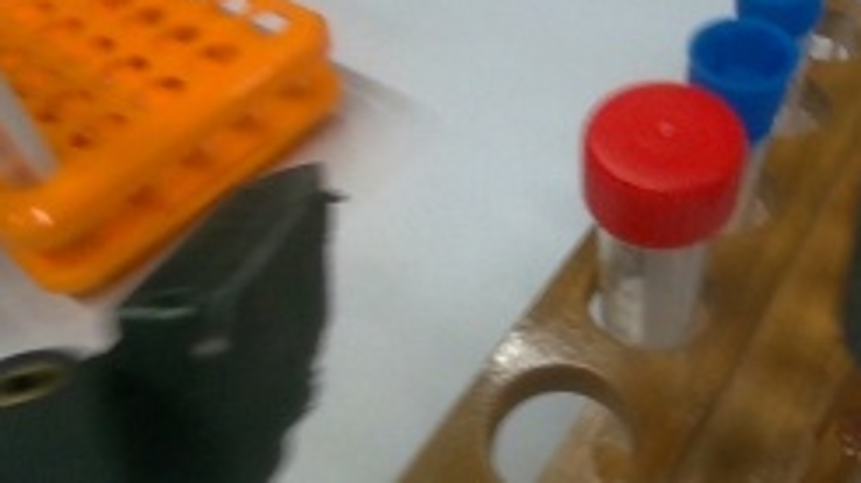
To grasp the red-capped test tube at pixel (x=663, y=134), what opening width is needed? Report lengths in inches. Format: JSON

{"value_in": 0.6}

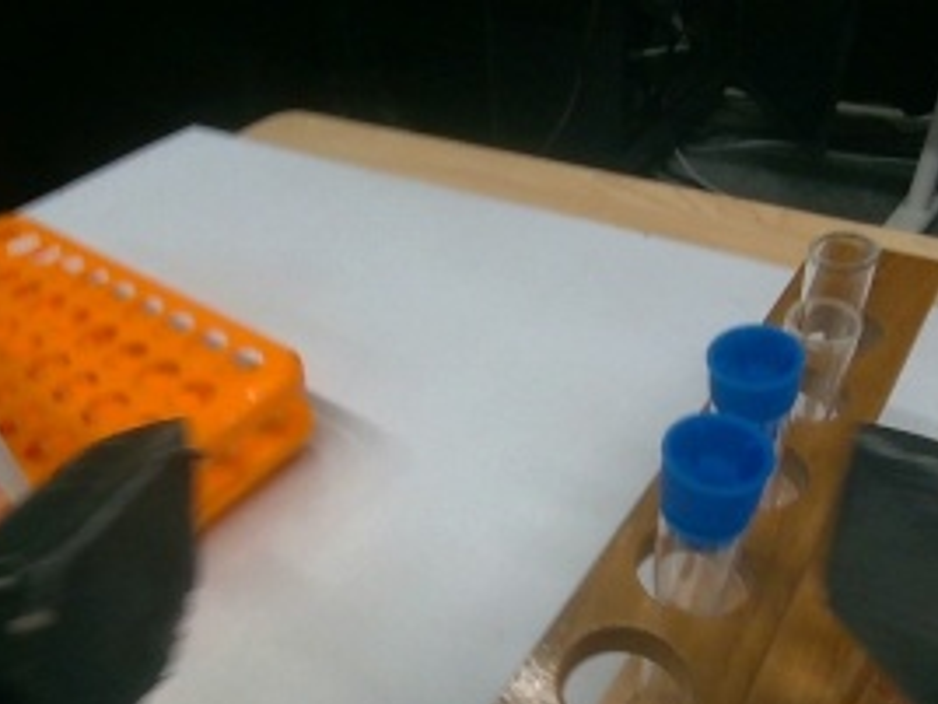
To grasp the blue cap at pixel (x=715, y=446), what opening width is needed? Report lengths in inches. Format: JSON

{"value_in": 0.6}

